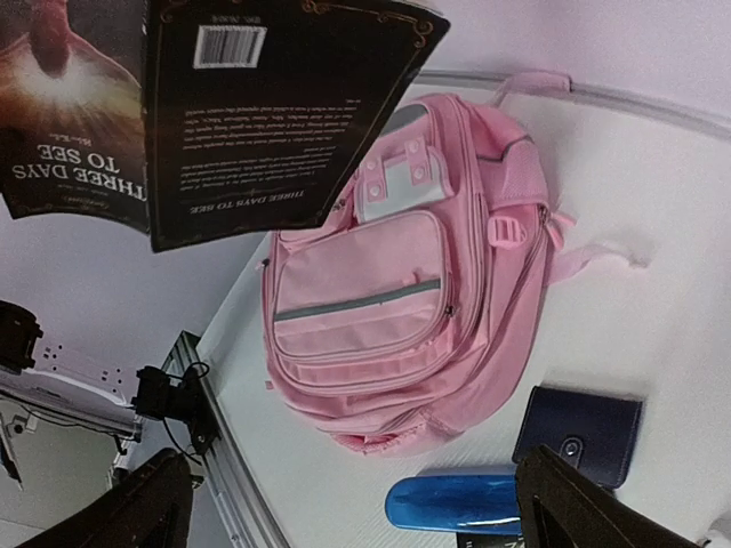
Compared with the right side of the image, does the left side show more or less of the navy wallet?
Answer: less
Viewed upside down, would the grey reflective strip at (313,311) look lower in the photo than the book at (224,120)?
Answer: no
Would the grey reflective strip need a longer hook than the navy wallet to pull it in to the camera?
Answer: yes
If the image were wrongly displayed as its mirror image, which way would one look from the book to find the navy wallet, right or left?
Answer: left
